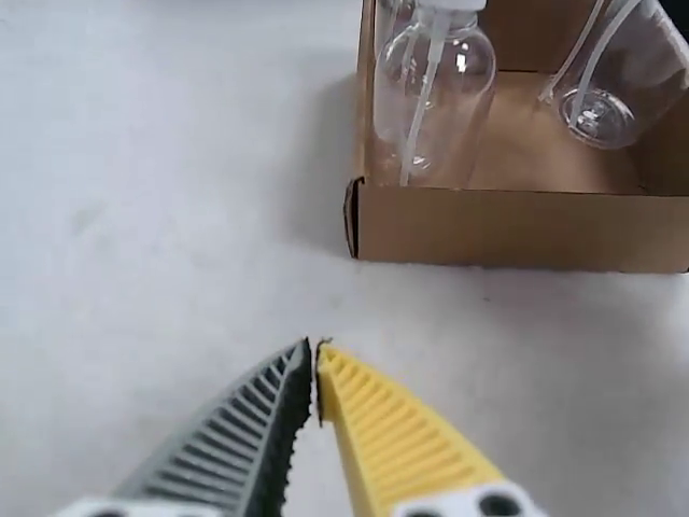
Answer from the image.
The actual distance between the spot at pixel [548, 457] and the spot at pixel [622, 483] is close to 2.6 cm.
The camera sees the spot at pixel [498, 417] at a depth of 18.8 cm.
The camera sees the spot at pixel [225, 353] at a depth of 21.5 cm.
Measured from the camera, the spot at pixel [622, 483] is 17.2 cm away.
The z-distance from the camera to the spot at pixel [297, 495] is 17.3 cm.
